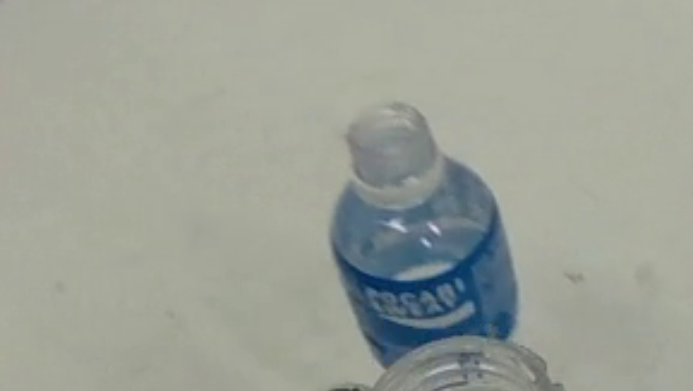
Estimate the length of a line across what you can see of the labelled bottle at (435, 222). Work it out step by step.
Actual size ≈ 5.8 cm
Opposite edges: (335, 247), (498, 208)
Size in pixels = √((498 - 335)² + (247 - 208)²) = 168 px
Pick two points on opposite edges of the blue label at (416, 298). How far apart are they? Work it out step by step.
Actual size ≈ 5.9 cm
Opposite edges: (355, 316), (512, 272)
Size in pixels = √((512 - 355)² + (316 - 272)²) = 163 px
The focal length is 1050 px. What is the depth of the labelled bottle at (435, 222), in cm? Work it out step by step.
Depth = focal length · actual size / size in pixels = 1050 · 5.8 / 168 = 36.2 cm
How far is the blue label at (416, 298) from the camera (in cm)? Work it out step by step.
Depth = focal length · actual size / size in pixels = 1050 · 5.9 / 163 = 38.0 cm
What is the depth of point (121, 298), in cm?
56.2
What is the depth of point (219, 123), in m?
0.620
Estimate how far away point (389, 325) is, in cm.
37.4
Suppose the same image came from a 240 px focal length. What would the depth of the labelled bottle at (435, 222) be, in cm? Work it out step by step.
Depth = focal length · actual size / size in pixels = 240 · 5.8 / 168 = 8.3 cm
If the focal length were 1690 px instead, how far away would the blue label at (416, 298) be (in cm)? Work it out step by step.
Depth = focal length · actual size / size in pixels = 1690 · 5.9 / 163 = 61.2 cm
